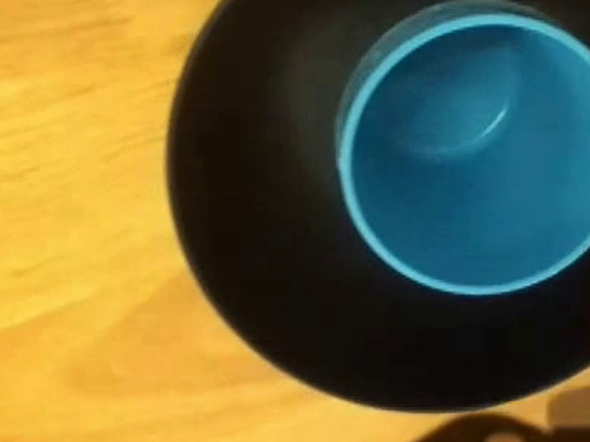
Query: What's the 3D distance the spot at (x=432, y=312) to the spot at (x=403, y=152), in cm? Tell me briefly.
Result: As the crow flies, the spot at (x=432, y=312) to the spot at (x=403, y=152) is 6 cm.
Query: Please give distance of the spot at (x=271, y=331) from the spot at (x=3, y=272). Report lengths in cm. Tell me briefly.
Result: The straight-line distance between the spot at (x=271, y=331) and the spot at (x=3, y=272) is 11 cm.
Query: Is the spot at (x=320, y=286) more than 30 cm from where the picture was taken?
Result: yes
